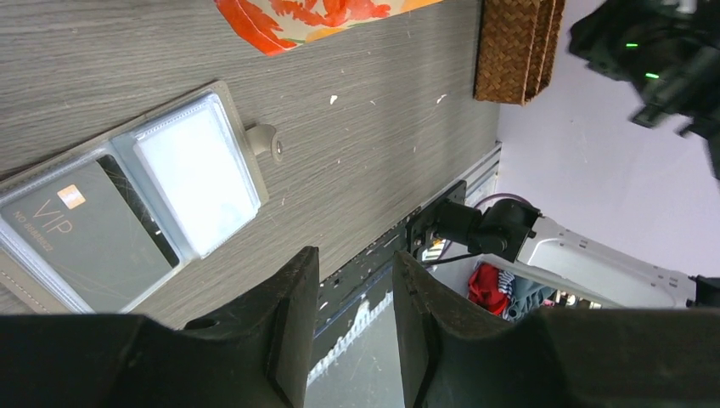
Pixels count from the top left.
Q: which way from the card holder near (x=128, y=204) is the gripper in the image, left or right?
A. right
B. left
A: A.
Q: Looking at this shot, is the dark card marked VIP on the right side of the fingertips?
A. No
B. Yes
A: A.
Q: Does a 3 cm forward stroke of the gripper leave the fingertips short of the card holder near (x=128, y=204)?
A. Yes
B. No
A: A.
